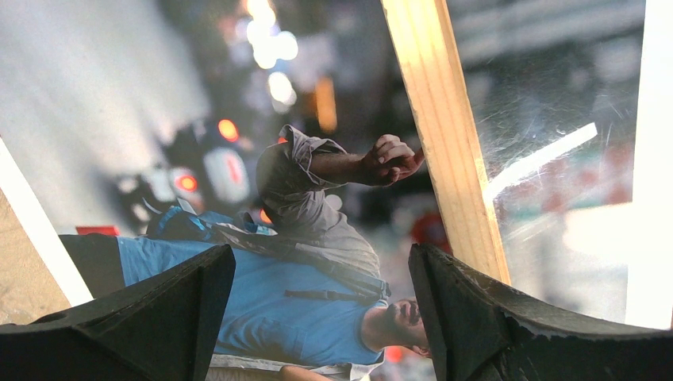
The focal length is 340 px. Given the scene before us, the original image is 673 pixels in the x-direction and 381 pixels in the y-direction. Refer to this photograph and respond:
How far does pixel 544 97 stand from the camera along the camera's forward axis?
12.2cm

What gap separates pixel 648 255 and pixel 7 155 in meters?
0.293

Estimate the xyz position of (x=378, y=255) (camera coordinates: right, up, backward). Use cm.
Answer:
(1.7, -2.8, -15.6)

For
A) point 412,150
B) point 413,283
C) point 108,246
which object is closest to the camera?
point 412,150

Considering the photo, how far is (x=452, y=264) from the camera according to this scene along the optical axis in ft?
0.374

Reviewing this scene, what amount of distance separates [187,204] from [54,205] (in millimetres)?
75

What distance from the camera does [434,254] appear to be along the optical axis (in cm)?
12.9

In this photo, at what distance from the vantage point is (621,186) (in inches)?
5.06

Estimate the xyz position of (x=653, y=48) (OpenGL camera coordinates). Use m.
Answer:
(0.103, 0.048, -0.112)

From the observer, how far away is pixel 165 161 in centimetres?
15.6

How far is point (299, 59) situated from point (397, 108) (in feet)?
0.138

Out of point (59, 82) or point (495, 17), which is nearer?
point (495, 17)

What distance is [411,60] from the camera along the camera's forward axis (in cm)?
12.2

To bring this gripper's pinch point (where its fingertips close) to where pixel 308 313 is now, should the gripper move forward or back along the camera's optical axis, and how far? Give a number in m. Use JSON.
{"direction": "forward", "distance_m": 0.026}

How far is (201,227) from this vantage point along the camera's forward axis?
16.6cm

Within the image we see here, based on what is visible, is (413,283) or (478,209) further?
(413,283)

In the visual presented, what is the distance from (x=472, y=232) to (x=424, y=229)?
2.1cm

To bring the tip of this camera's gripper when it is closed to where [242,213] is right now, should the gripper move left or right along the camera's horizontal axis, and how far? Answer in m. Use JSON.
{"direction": "left", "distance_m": 0.039}

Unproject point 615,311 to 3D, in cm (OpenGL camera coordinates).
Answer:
(11.9, -5.1, -14.6)

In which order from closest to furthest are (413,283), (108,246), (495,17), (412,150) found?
(495,17)
(412,150)
(413,283)
(108,246)

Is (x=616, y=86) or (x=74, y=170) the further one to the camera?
(x=74, y=170)

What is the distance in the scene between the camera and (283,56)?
0.432 ft

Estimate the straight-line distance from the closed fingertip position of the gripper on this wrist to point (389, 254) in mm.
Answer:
30

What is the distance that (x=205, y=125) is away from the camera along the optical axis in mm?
147

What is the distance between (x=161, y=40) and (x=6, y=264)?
0.174 meters

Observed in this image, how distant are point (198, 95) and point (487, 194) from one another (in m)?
0.126

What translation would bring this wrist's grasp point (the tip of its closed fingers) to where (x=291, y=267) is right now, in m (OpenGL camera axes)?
(-0.017, -0.011, -0.018)
